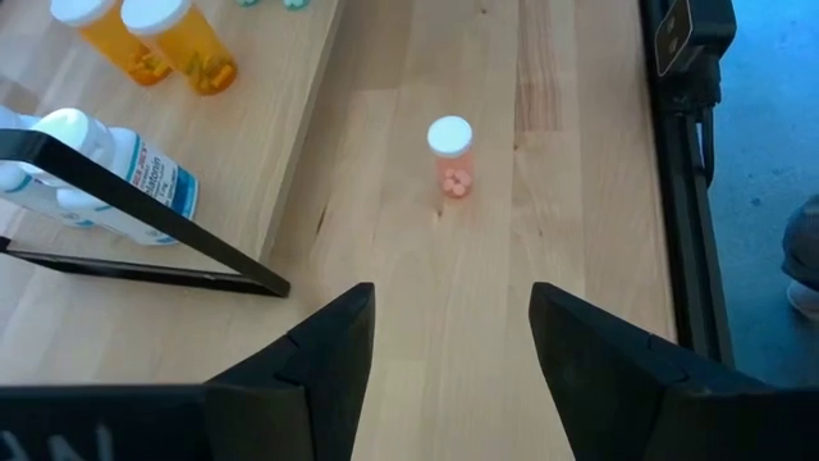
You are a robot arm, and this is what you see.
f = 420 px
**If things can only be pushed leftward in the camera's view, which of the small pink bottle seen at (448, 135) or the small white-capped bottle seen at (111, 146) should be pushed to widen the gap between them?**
the small white-capped bottle

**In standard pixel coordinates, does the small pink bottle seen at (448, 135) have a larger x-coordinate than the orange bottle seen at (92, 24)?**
yes

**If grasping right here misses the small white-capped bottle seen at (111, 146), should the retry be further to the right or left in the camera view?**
left

